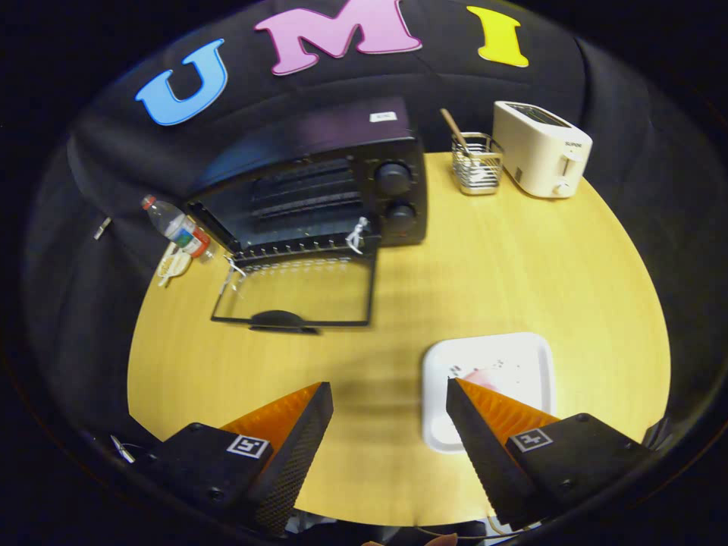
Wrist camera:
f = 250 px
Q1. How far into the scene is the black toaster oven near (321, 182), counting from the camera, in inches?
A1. 16.4 in

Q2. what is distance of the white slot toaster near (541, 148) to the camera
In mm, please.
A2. 266 mm

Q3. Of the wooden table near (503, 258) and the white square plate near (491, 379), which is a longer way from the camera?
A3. The wooden table

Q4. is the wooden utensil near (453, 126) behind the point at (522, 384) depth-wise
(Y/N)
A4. Y

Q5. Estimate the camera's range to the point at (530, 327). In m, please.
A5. 0.248 m

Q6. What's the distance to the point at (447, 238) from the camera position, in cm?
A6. 35.4 cm

